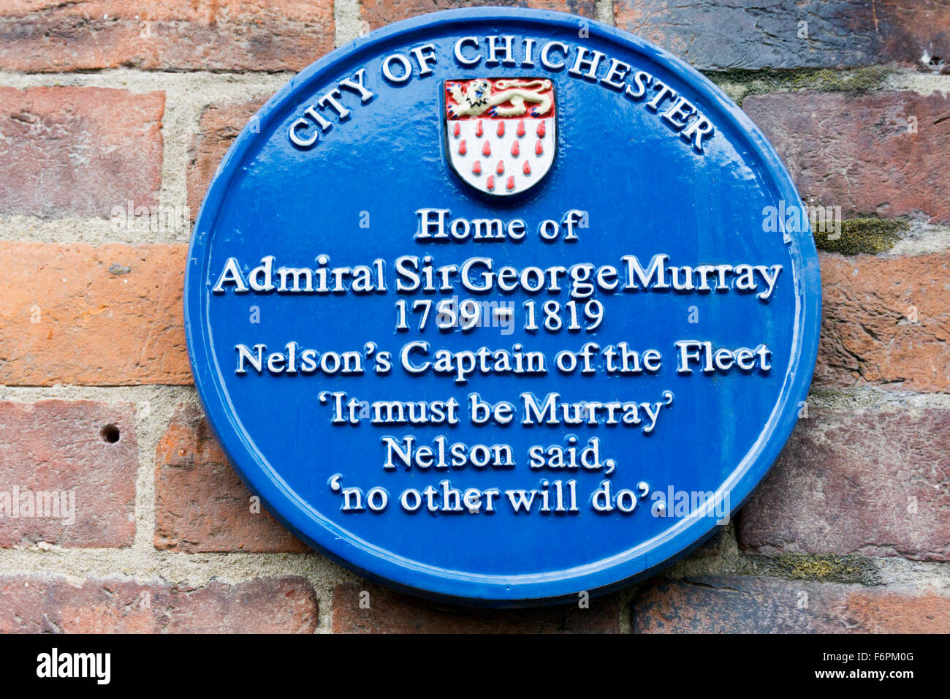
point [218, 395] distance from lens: 55 cm
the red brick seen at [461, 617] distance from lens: 57 cm
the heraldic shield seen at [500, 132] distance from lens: 57 cm
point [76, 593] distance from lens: 57 cm
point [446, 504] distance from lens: 55 cm
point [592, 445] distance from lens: 56 cm
